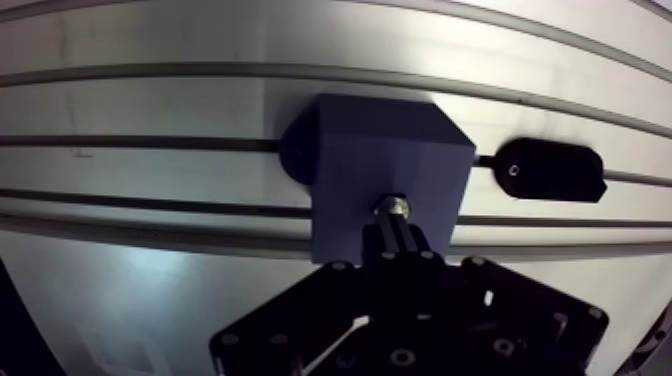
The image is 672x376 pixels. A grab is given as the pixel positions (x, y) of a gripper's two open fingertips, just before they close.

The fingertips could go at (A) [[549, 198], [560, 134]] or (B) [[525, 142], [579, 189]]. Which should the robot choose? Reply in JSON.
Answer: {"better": "A", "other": "slips"}

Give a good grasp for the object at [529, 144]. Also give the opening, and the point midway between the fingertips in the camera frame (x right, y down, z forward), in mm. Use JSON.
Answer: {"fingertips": [[549, 209], [559, 120]], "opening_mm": 76, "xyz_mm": [174, -18, 248]}

